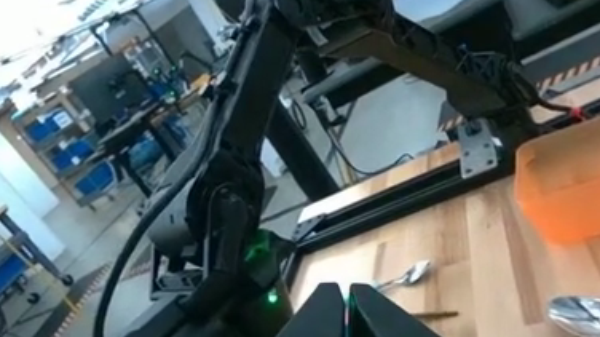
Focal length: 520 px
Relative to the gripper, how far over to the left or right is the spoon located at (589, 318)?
Close to 226 millimetres right.

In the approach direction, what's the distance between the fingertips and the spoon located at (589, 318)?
Approximately 269 millimetres.

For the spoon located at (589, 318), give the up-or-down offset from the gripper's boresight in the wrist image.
About 168 millimetres down.

